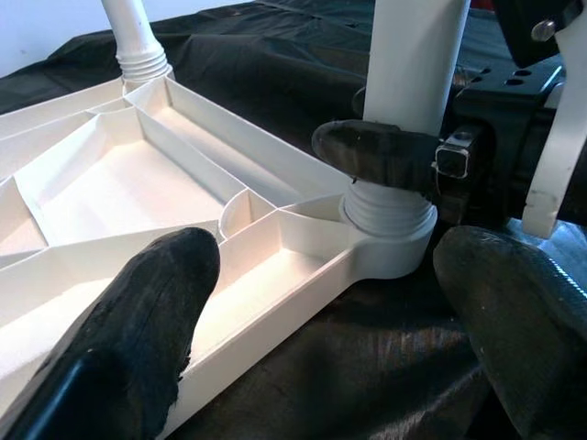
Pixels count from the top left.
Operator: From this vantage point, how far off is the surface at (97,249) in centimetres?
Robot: 21.1
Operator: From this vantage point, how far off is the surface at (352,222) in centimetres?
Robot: 20.4
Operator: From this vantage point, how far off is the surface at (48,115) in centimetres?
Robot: 33.2
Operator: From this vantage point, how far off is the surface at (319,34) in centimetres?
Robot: 59.2
